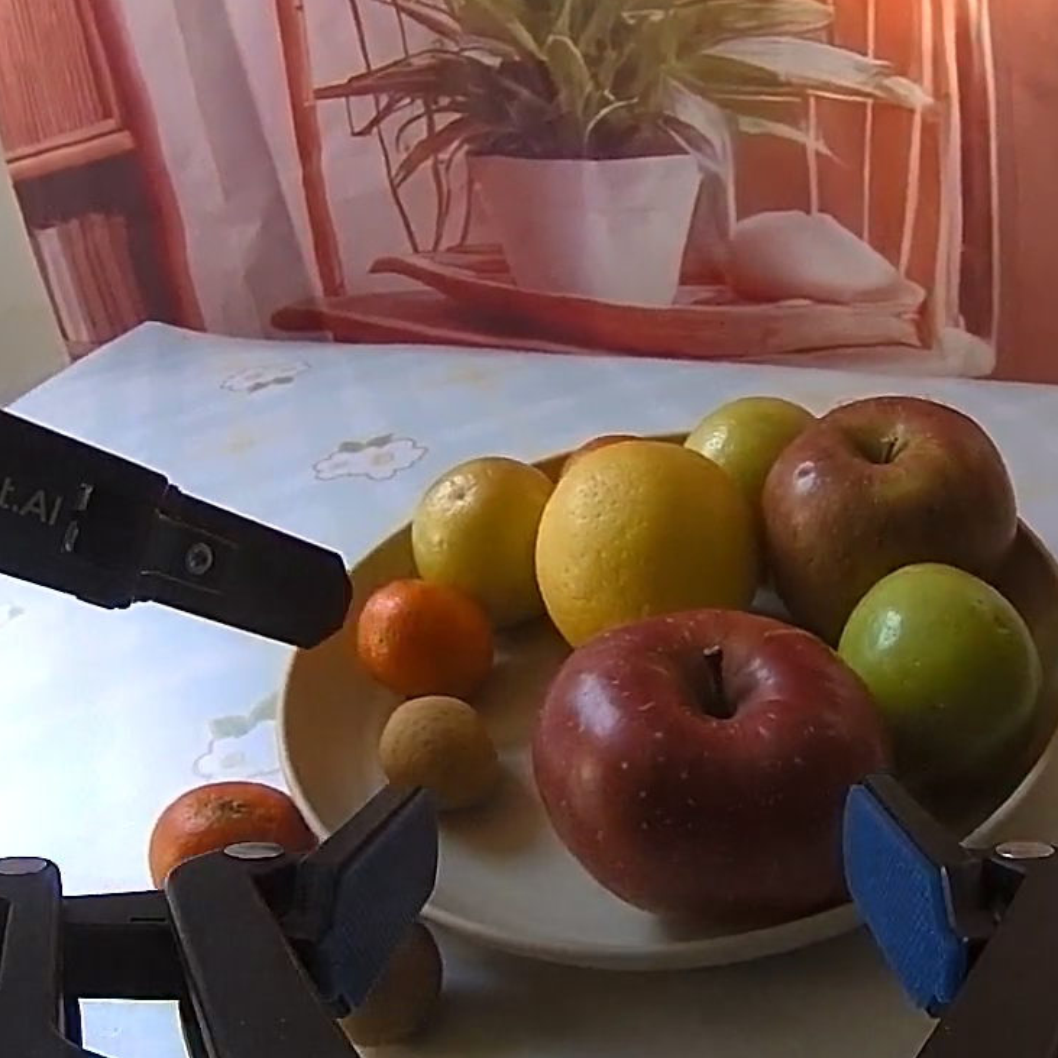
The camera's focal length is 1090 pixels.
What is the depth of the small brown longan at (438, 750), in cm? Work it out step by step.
Real size ≈ 2.9 cm
Opposite edges: (386, 723), (500, 782)
Size in the image = √((500 − 386)² + (782 − 723)²) = 128 px
Depth = focal length × real size ÷ size in the image = 1090 × 2.9 ÷ 128 = 24.7 cm
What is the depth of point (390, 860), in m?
0.110
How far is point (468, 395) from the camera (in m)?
0.460
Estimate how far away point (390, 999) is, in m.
0.188
